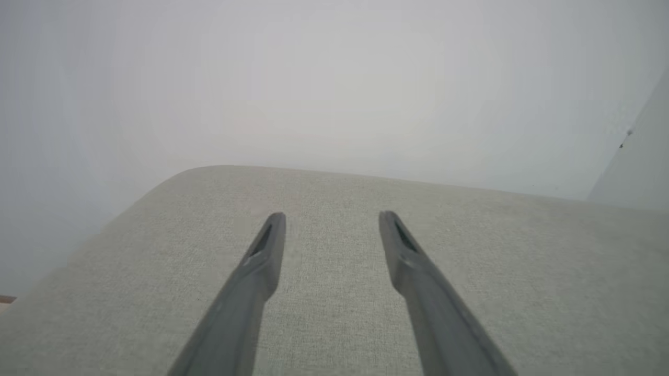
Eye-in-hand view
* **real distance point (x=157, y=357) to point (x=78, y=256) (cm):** 17.8
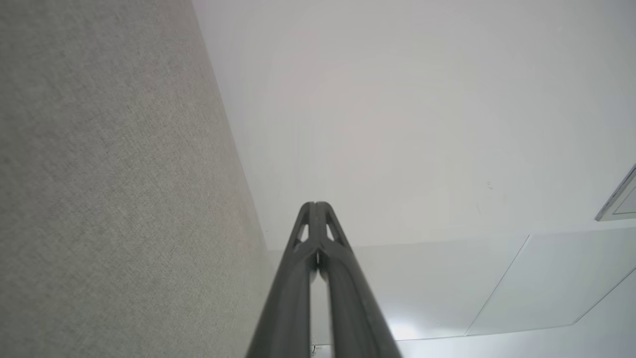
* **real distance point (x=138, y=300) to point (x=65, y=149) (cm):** 11.4
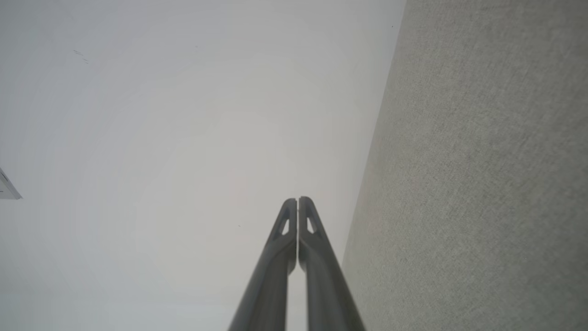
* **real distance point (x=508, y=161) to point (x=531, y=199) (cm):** 2.8
